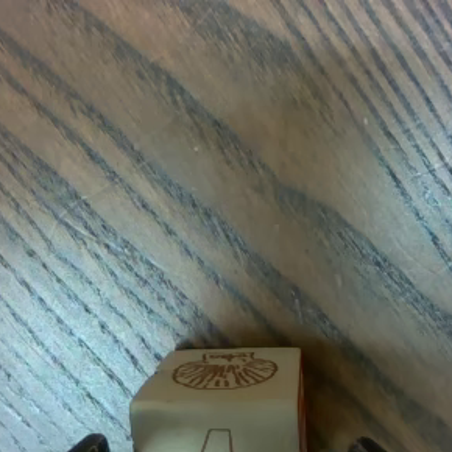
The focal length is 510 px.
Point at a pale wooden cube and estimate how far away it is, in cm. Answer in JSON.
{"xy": [217, 413], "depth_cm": 8.7}
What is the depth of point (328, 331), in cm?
11.2
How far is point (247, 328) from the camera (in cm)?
11.5
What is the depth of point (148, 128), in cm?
11.0
